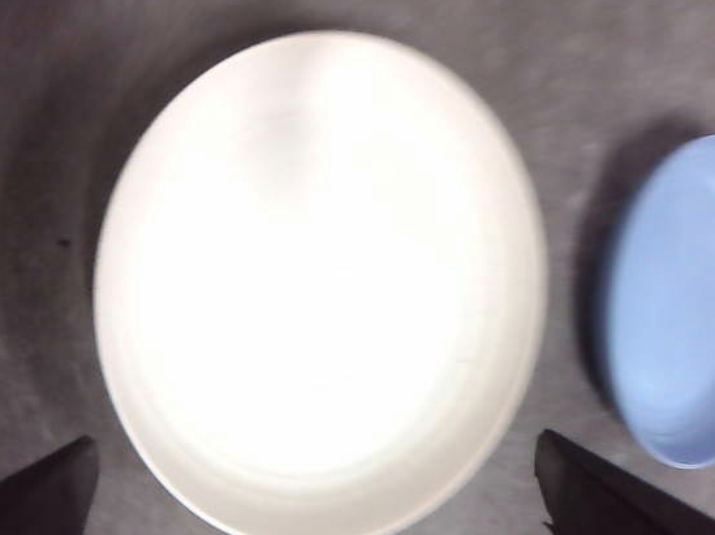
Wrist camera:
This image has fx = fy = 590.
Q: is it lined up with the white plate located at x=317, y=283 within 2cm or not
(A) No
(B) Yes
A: B
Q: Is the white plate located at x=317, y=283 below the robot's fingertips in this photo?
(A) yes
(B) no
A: B
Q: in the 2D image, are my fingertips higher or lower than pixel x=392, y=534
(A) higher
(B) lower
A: A
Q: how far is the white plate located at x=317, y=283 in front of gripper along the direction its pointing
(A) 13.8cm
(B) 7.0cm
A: A
